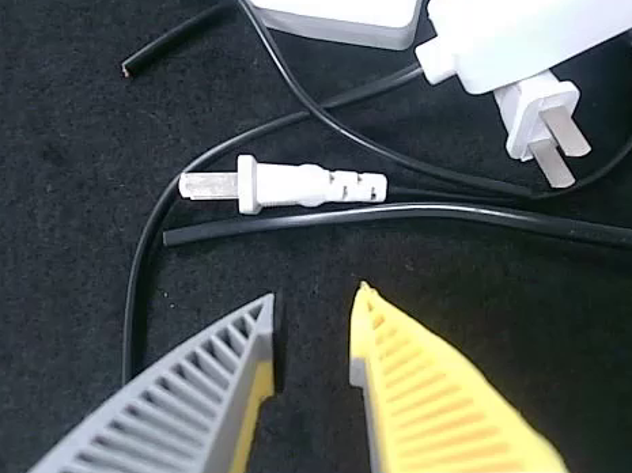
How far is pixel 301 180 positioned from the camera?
16.1 centimetres

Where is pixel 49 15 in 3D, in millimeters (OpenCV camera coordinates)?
(-89, -73, 201)

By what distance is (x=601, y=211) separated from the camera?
0.165 m

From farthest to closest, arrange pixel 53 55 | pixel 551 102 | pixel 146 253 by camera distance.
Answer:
pixel 53 55 > pixel 146 253 > pixel 551 102

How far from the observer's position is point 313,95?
183mm

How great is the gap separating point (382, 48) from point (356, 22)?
19 millimetres

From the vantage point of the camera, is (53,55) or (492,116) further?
(53,55)

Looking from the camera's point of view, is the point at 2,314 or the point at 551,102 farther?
the point at 2,314

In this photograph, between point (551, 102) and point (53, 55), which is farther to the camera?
point (53, 55)

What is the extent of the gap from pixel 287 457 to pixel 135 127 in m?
0.104

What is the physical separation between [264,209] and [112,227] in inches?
1.78

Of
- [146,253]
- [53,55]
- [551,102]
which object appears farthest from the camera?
[53,55]

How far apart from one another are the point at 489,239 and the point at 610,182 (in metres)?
0.036

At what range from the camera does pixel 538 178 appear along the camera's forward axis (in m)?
0.170

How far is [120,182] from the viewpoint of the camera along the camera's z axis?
18.1 cm

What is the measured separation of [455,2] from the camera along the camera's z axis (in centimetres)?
15.0

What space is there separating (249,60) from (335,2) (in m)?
0.034

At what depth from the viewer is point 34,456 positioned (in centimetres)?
16.3

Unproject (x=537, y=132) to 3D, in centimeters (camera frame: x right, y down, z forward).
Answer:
(5.7, -2.7, 15.9)

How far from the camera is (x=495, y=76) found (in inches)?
5.96

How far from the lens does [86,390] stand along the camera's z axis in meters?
0.166

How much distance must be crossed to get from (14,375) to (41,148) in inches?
2.64

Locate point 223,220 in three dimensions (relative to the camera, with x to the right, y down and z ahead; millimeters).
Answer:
(-26, -4, 175)
